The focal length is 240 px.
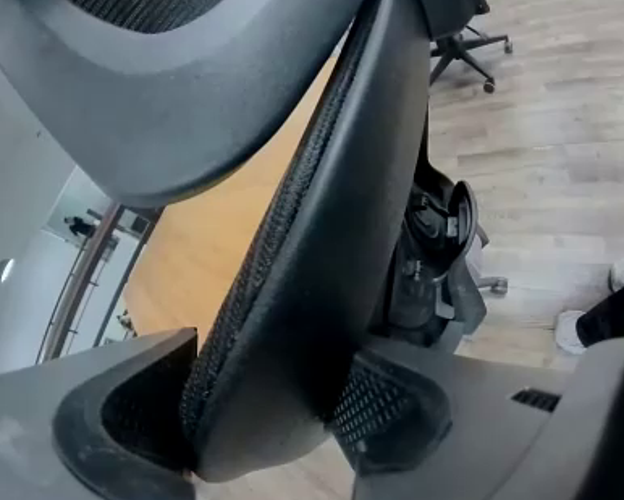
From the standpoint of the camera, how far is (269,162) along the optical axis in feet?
2.21

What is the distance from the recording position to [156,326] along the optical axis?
2.313 ft

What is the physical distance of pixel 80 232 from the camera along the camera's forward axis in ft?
14.67

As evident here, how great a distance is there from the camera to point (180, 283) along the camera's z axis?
2.343 ft

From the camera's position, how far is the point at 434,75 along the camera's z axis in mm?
1218

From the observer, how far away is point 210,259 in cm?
66.0

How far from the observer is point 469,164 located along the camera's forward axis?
1.06 metres

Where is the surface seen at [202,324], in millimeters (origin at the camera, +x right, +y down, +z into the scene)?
(-264, 195, 567)

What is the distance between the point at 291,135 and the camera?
0.66 meters

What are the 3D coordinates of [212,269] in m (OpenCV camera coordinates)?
(-0.270, 0.060, 0.637)

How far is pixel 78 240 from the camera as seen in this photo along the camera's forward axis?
447.8 cm
